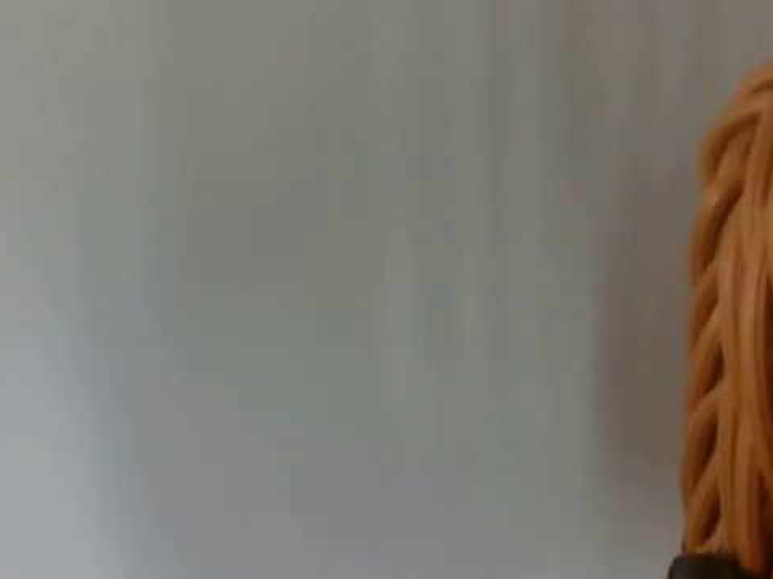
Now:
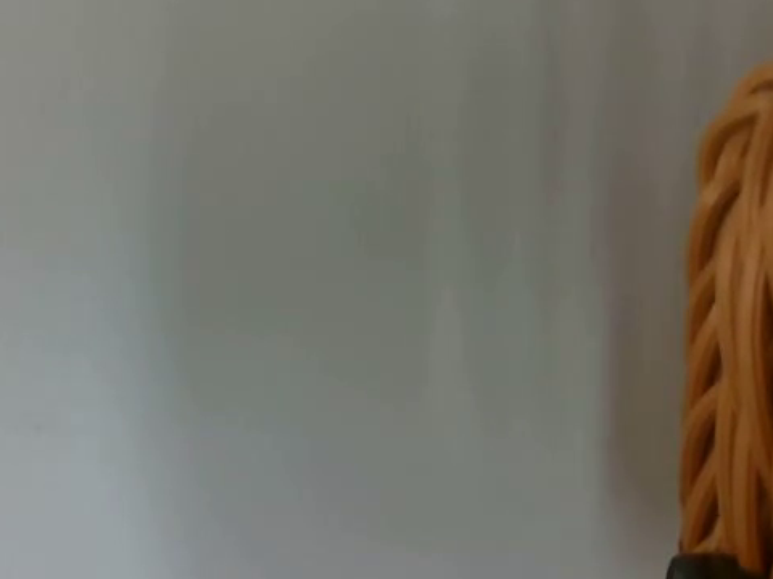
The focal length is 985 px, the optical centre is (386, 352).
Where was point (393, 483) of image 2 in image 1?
[288, 522]
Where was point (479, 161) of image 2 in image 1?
[342, 205]
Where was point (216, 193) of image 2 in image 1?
[70, 259]
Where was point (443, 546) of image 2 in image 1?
[346, 578]
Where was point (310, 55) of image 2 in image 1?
[153, 117]
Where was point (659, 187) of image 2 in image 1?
[534, 214]
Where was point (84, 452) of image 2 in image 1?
out of view
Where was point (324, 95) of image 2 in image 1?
[173, 155]
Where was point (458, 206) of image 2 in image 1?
[326, 250]
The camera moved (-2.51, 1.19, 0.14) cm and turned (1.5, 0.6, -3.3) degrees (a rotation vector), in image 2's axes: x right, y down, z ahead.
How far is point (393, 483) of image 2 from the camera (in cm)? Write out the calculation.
Match in image 1: (288, 522)
Lens distortion: small
Without the rotation = (288, 522) rotated by (-1.5, -0.6, 3.3) degrees = (267, 543)
Parallax in x = 267 - 393 = -126 px
Pixels from centre = 267 - 386 = -119 px
Depth = (focal length * move right - pixels from centre * move ahead) / parallax = (985 * (-2.51) - (-119) * 0.14) / (-126) = (-2472.35 - (-16.66)) / (-126) = -2455.69 / (-126) = 19.5 cm
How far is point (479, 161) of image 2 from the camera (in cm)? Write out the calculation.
Match in image 1: (342, 205)
Lens distortion: small
Without the rotation = (342, 205) rotated by (-1.5, -0.6, 3.3) degrees = (340, 229)
Parallax in x = 340 - 479 = -139 px
Pixels from centre = 340 - 386 = -46 px
Depth = (focal length * move right - pixels from centre * move ahead) / parallax = (985 * (-2.51) - (-46) * 0.14) / (-139) = (-2472.35 - (-6.44)) / (-139) = -2465.91 / (-139) = 17.7 cm
